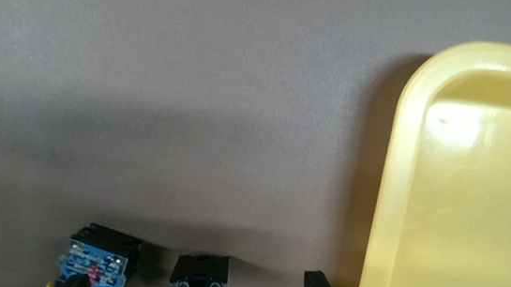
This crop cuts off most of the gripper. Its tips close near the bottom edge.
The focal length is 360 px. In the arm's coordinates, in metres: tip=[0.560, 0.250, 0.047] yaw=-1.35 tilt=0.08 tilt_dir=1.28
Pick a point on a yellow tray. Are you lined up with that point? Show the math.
Yellow tray: at (454, 203)
Where the gripper would land: (208, 244)
Gap right in the image: about 0.137 m
Gap up in the image: about 0.023 m
Image right, in the arm's axes = (cos(yaw), sin(yaw)) = (cos(-1.35), sin(-1.35)) = (0.219, -0.976)
Image up, in the arm's axes = (-sin(yaw), cos(yaw)) = (0.976, 0.219)
Move = gap right * image right + gap up * image up = 0.137 * (0.219, -0.976) + 0.023 * (0.976, 0.219) = (0.052, -0.129) m
Target = tip + move = (0.560, 0.250) + (0.052, -0.129) = (0.612, 0.121) m
Length of the move = sqrt(0.052^2 + (-0.129)^2) = 0.139 m
Lined up (within 0.02 m)? 0.139 >= 0.02, so no
